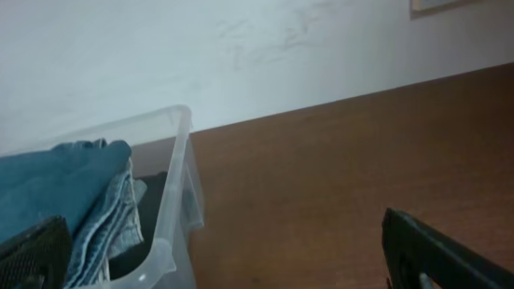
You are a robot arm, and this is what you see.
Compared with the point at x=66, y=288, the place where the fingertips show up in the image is higher.
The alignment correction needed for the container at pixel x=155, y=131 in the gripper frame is 8.2 centimetres to the left and 11.6 centimetres down.
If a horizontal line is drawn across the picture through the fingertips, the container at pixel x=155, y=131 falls above it.
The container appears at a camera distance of 41.5 centimetres.
